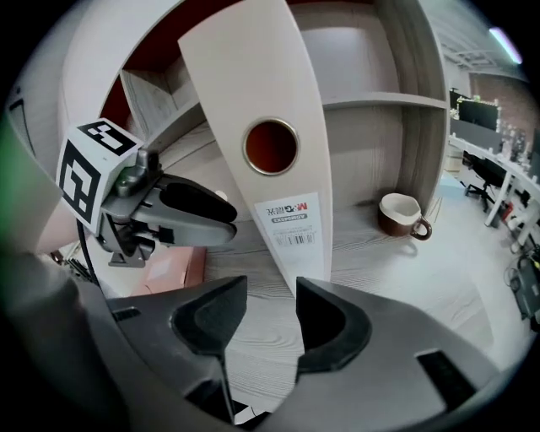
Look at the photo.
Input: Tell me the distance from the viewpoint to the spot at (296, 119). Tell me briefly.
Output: Looking through the camera, the spot at (296, 119) is about 2.0 in away.
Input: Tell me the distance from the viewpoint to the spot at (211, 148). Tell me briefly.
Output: Looking through the camera, the spot at (211, 148) is about 12.2 in away.
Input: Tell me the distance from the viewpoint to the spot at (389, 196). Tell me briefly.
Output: Looking through the camera, the spot at (389, 196) is about 9.3 in away.
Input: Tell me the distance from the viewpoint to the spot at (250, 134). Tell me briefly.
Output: Looking through the camera, the spot at (250, 134) is about 2.3 in away.
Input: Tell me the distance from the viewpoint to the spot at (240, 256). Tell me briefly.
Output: Looking through the camera, the spot at (240, 256) is about 12.8 in away.
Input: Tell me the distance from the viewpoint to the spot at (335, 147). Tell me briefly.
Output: Looking through the camera, the spot at (335, 147) is about 10.3 in away.
